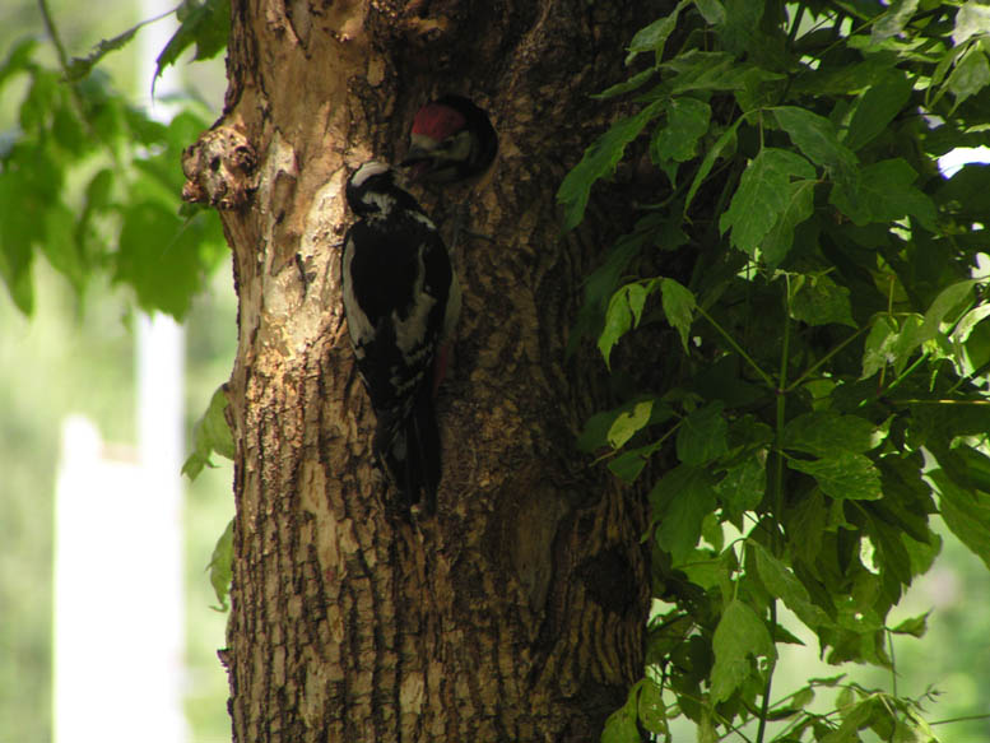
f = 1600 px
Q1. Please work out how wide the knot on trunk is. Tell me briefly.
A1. From the image, the width of the knot on trunk is estimated at 1.9 in.

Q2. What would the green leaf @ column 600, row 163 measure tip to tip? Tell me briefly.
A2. From one end to the other, the green leaf @ column 600, row 163 is roughly 3.5 in.

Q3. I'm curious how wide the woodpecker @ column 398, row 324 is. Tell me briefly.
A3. The woodpecker @ column 398, row 324 measures 2.6 in across.

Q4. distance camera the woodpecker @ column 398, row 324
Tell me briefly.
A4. The camera sees the woodpecker @ column 398, row 324 at a depth of 39.4 in.

